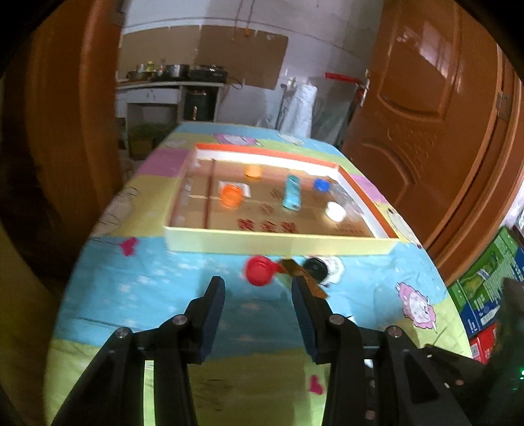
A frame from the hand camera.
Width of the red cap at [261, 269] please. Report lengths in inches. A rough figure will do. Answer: 1 inch
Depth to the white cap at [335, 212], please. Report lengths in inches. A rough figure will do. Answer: 11 inches
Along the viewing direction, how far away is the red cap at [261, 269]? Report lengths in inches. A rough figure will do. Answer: 7 inches
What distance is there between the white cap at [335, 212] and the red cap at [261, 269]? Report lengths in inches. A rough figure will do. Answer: 6 inches
